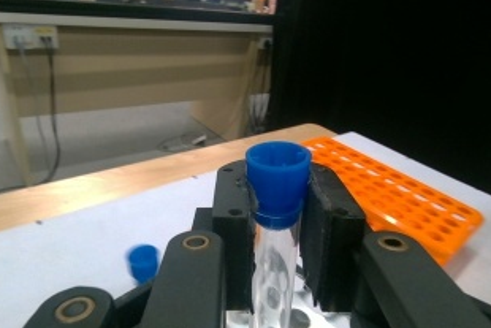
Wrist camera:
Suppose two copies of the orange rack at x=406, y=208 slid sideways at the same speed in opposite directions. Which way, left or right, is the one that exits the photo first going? Right.
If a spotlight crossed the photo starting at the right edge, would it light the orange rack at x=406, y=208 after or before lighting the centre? Before.
